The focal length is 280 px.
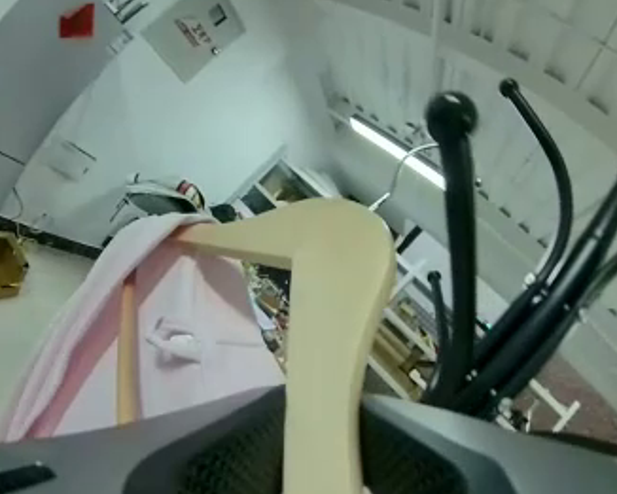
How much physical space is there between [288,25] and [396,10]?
0.912m

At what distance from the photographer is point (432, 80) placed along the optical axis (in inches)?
72.49

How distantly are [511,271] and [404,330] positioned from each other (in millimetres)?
1516

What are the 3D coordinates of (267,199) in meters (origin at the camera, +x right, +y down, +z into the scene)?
(-0.470, -0.544, 3.241)

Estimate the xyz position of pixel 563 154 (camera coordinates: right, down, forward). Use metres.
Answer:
(1.589, -0.582, 1.365)

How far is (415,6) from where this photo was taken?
140.4 cm

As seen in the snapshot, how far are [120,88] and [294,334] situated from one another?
2.052 meters

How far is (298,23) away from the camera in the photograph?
6.538ft

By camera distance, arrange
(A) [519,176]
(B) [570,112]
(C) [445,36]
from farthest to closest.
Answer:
(A) [519,176], (C) [445,36], (B) [570,112]

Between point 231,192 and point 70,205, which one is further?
point 231,192

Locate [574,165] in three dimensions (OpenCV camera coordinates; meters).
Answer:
(1.661, -0.510, 1.342)

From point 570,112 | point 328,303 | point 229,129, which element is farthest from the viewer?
point 229,129

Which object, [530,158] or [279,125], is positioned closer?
[530,158]

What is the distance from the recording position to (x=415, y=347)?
91.55 inches

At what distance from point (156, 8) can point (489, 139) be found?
2412 mm

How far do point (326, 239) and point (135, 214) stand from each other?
2653 millimetres

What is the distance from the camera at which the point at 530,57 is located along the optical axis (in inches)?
43.07

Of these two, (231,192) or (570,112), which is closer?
(570,112)

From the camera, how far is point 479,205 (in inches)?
99.73

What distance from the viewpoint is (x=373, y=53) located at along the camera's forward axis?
2.128 m

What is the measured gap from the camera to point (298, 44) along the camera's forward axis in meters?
2.181

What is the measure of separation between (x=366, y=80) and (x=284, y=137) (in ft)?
3.472

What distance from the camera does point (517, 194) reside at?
2.048m
